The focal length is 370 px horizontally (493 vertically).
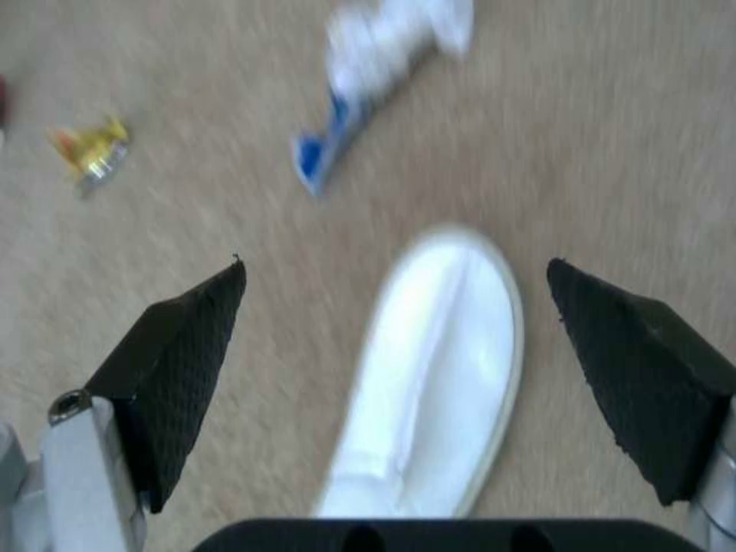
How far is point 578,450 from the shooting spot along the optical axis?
0.736ft

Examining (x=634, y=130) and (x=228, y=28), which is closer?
(x=634, y=130)

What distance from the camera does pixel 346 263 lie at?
31.2cm

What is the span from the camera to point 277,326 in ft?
1.068

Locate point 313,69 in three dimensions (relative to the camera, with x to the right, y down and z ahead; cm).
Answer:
(-5.5, -15.8, 37.2)

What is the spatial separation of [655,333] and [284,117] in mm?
354

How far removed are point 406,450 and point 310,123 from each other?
24.6 centimetres

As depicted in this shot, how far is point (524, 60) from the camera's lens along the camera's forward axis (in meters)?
0.289

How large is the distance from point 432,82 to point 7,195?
659 millimetres

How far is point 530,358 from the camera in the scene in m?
0.245

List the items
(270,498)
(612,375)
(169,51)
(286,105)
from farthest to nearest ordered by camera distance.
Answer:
1. (169,51)
2. (286,105)
3. (270,498)
4. (612,375)

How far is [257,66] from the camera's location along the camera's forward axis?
1.328 ft

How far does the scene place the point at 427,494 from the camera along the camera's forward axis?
0.759 feet

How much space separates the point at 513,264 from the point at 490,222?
3.0 cm

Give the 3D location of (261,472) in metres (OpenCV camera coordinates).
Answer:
(-0.088, 0.123, 0.303)

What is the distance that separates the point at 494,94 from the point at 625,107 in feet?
0.297

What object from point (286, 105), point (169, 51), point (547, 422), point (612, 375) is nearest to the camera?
point (612, 375)

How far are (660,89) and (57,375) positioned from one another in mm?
624

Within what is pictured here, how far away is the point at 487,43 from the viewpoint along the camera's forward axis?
304mm

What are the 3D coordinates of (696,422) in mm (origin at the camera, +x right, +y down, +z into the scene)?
(63, 21, 69)

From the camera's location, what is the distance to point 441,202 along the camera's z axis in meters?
0.291

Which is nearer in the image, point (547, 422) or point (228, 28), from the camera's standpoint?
point (547, 422)

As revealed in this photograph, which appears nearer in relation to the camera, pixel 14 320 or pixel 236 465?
pixel 236 465
